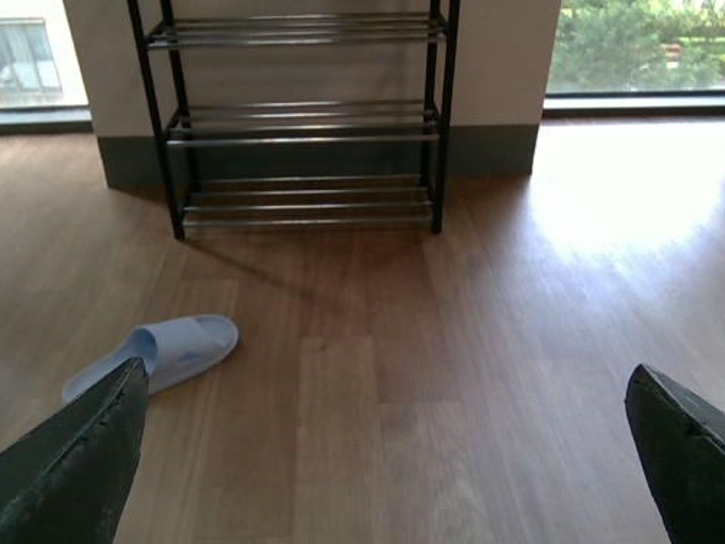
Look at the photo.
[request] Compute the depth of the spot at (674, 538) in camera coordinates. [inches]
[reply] ~3.5 in.
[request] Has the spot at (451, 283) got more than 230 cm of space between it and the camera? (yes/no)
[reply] No.
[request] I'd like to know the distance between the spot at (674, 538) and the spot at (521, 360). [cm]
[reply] ~79.4 cm.
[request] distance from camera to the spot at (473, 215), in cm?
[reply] ~125.1 cm.
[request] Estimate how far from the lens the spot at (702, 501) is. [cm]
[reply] ~8.4 cm.
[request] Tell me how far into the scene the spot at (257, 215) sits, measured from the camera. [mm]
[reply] ~1180 mm.
